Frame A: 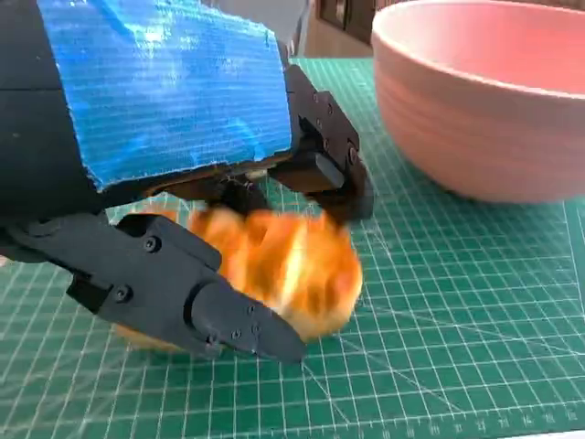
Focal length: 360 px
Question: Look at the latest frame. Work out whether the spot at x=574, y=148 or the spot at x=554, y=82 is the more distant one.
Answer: The spot at x=554, y=82 lies farther out.

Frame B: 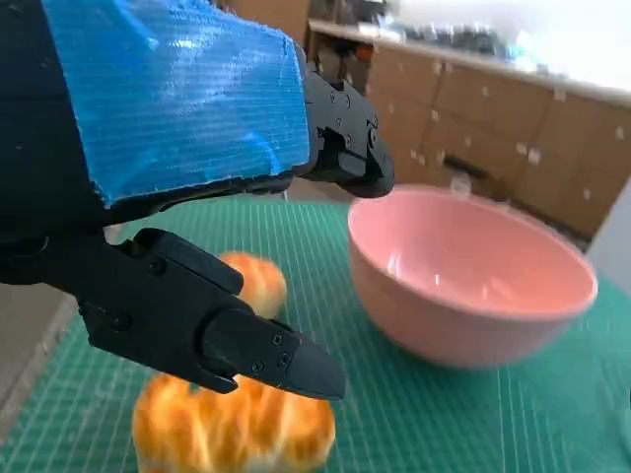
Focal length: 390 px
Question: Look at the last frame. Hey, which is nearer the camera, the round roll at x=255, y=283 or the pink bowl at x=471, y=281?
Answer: The round roll is nearer.

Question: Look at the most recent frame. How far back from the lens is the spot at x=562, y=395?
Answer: Estimated at 30.5 centimetres.

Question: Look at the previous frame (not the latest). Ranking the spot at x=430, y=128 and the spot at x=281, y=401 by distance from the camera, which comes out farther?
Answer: The spot at x=430, y=128 sits farther back.

